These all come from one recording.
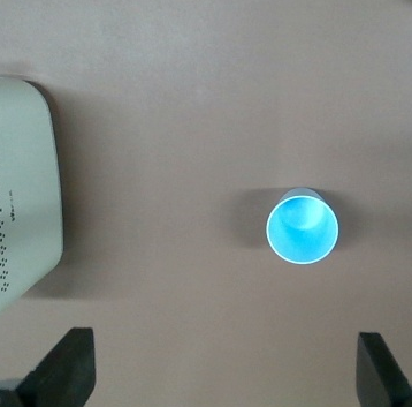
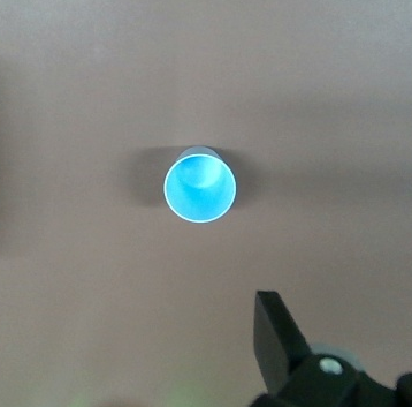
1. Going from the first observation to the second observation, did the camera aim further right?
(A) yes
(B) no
(A) yes
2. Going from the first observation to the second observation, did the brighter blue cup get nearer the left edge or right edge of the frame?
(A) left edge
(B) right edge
(A) left edge
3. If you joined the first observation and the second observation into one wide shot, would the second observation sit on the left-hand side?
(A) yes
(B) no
(B) no
